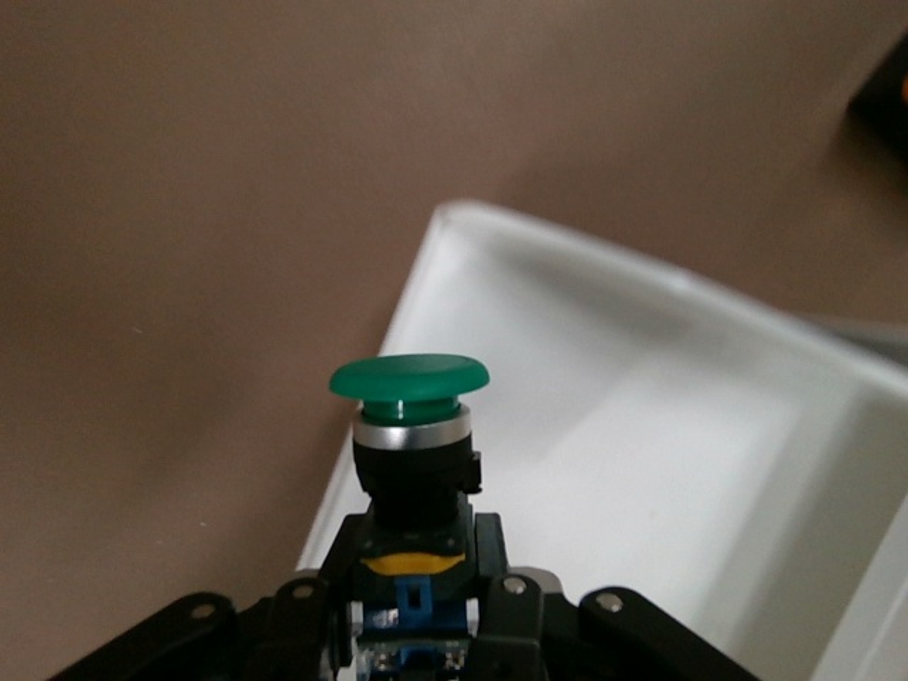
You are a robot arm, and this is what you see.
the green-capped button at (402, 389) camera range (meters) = 0.129
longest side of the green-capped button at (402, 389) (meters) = 0.036
